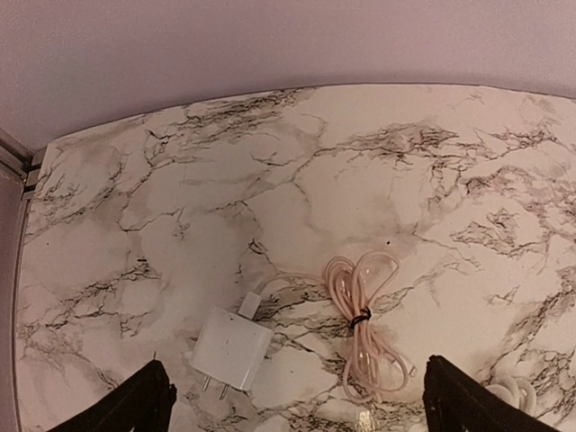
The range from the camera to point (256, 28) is 0.205m.
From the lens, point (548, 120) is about 0.250m away.
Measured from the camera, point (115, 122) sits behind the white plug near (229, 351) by 0.102m.
